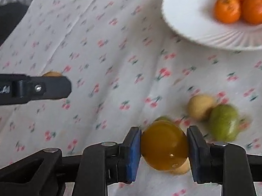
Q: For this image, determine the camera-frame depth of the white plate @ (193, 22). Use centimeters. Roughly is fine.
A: 32 centimeters
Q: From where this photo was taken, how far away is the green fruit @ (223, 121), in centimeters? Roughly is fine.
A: 22 centimeters
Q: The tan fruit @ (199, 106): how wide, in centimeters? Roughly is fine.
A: 2 centimeters
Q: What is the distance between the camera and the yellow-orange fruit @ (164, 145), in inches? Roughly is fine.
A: 5 inches
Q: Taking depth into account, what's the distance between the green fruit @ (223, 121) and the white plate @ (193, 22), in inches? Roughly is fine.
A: 6 inches
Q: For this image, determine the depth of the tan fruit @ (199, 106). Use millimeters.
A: 241 millimeters
